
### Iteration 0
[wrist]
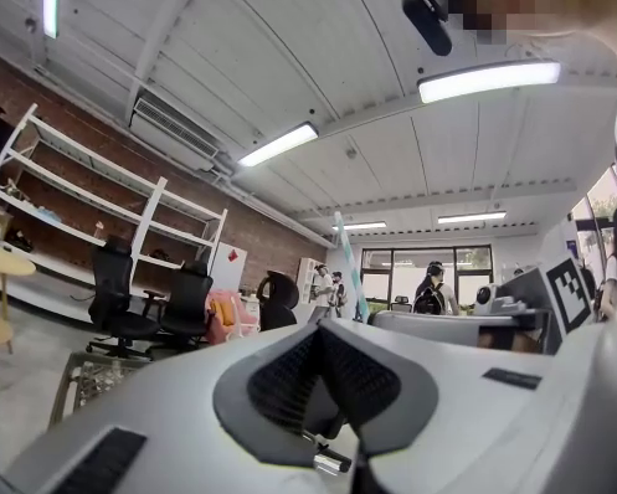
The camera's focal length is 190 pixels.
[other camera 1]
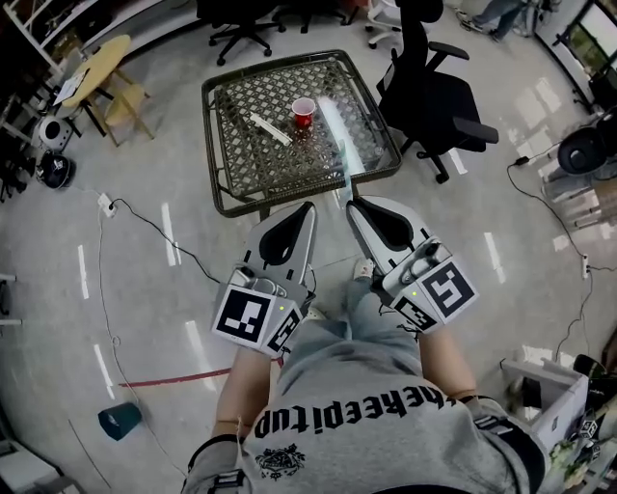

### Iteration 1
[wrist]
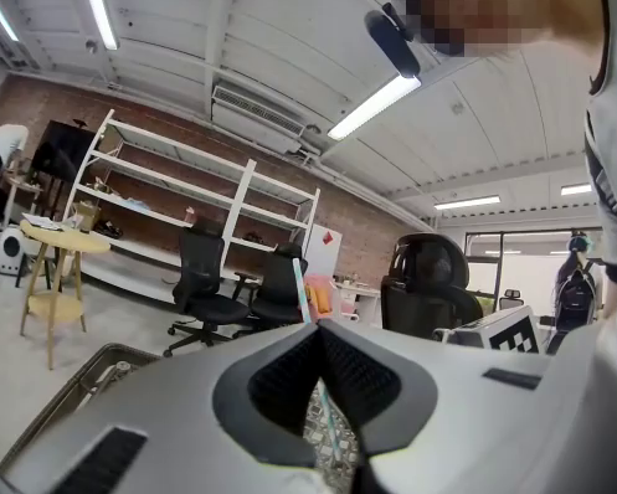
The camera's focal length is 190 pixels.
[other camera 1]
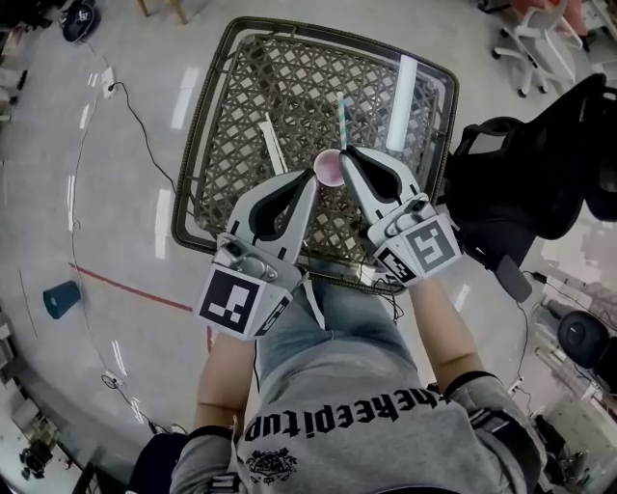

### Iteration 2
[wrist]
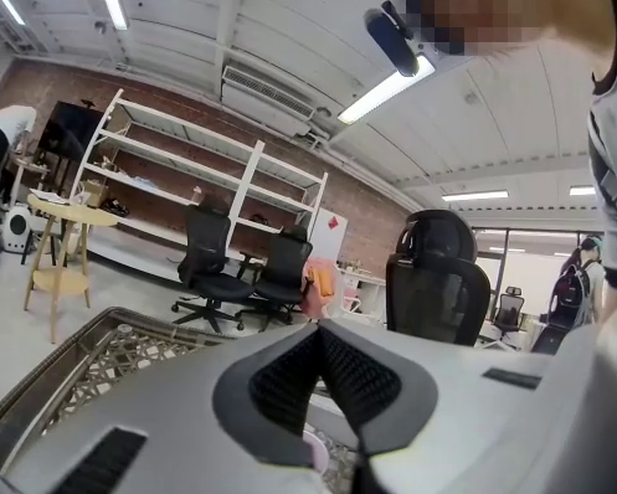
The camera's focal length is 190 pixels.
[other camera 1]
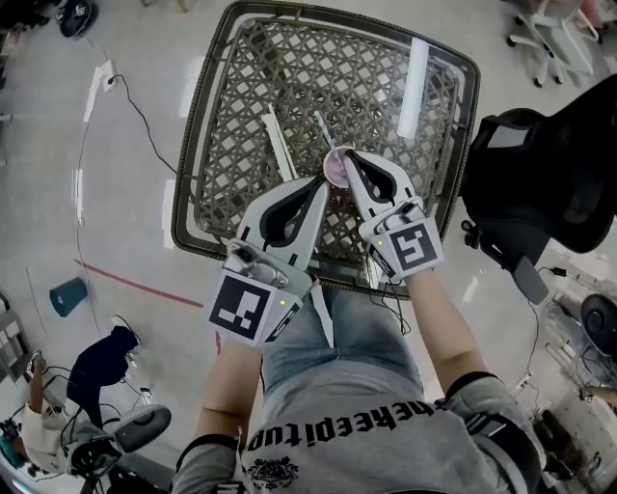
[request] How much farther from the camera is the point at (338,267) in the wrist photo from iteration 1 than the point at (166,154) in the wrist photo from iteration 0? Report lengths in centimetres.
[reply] 104 centimeters
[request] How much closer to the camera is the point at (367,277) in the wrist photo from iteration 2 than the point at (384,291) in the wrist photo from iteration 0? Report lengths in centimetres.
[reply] 182 centimeters
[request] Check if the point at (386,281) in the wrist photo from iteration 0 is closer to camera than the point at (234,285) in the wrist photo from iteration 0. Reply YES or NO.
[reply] NO
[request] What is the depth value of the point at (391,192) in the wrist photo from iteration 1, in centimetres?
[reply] 350 centimeters
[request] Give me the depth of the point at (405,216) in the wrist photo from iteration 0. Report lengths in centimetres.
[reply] 356 centimeters
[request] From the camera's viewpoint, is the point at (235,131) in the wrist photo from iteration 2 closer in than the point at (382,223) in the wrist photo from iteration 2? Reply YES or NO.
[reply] YES
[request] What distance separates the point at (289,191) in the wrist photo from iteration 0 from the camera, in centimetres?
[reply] 336 centimeters
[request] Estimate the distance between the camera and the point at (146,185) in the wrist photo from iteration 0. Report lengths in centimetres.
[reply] 167 centimeters
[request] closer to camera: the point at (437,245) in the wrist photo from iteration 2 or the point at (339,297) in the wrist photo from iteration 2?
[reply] the point at (437,245) in the wrist photo from iteration 2
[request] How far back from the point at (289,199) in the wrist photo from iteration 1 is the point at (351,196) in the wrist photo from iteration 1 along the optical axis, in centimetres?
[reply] 66 centimeters
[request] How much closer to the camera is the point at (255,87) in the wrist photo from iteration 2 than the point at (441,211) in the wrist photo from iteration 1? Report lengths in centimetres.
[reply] 193 centimeters
